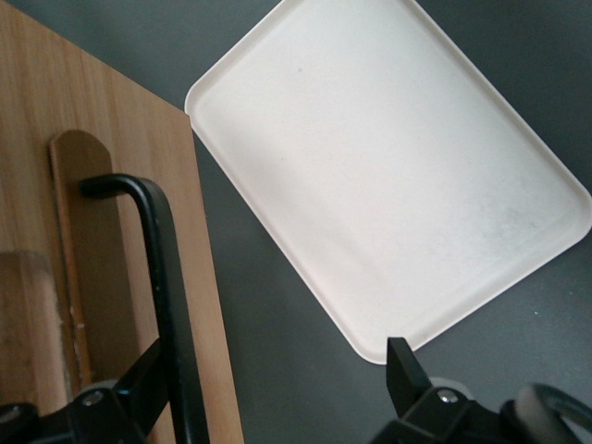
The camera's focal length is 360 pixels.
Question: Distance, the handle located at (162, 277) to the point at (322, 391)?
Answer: The vector from the handle located at (162, 277) to the point at (322, 391) has a length of 32.6 centimeters.

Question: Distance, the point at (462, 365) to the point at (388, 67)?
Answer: The vector from the point at (462, 365) to the point at (388, 67) has a length of 32.1 centimeters.

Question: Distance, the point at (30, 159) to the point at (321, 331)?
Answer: The vector from the point at (30, 159) to the point at (321, 331) has a length of 32.5 centimeters.

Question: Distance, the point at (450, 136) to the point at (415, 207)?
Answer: The vector from the point at (450, 136) to the point at (415, 207) has a length of 8.0 centimeters.

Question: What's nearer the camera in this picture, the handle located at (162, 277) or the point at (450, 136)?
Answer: Of the two, the handle located at (162, 277) and the point at (450, 136), the one nearest the camera is the handle located at (162, 277).

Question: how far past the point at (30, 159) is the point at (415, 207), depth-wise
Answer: The point at (415, 207) sits deeper in the scene than the point at (30, 159), by 23.7 centimeters.

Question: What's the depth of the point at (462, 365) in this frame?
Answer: The depth of the point at (462, 365) is 36.3 centimeters.

